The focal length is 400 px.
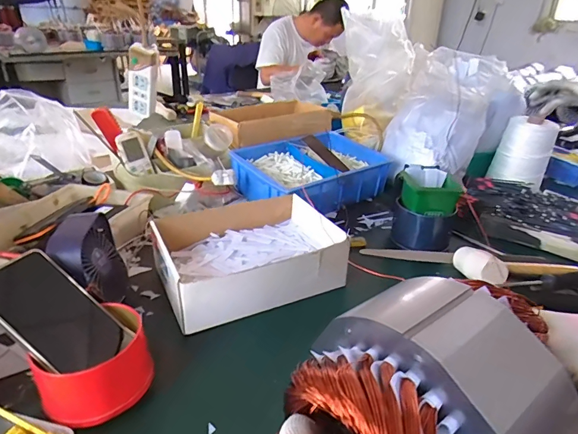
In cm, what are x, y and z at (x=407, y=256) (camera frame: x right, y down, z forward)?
(19.3, 6.4, 64.5)

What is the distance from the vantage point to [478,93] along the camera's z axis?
2.788 feet

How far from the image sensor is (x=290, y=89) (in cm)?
154.9

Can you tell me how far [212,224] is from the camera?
63.8cm

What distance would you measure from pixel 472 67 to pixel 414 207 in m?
0.62

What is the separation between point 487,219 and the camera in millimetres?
709

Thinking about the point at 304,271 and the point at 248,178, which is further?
the point at 248,178

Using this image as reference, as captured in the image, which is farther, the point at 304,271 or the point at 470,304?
the point at 304,271

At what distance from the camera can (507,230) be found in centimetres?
69.1

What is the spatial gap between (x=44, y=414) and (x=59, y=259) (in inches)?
5.98

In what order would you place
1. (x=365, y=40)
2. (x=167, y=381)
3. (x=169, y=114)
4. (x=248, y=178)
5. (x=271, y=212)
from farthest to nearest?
(x=169, y=114) > (x=365, y=40) > (x=248, y=178) > (x=271, y=212) > (x=167, y=381)

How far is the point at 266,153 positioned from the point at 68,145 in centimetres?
45.1

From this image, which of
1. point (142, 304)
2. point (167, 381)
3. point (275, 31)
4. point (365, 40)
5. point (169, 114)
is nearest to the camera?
point (167, 381)

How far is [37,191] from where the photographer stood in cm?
75.6

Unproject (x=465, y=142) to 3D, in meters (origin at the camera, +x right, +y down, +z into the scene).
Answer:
(0.365, -0.154, 0.824)

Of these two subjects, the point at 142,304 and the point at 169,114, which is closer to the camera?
the point at 142,304

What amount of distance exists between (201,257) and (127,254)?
163 mm

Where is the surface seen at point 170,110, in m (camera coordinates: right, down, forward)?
(-0.429, -0.383, 1.438)

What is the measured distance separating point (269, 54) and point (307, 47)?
0.22 metres

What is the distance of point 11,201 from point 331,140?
66.4cm

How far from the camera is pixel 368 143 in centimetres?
98.6

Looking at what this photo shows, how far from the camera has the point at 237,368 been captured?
1.442ft

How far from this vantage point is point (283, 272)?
0.49m
